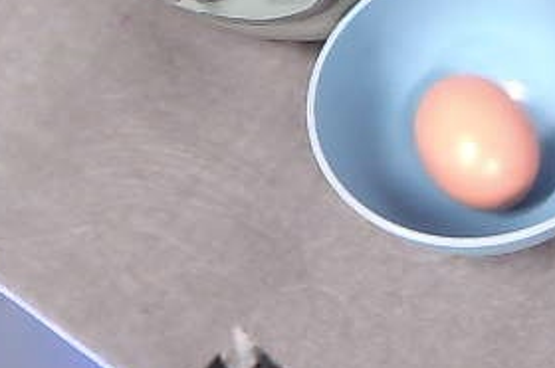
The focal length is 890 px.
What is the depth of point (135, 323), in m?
0.388
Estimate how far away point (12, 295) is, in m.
0.413
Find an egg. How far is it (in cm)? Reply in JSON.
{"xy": [476, 141], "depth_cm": 33.0}
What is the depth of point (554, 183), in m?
0.340
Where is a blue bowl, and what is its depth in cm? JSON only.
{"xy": [516, 18], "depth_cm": 35.1}
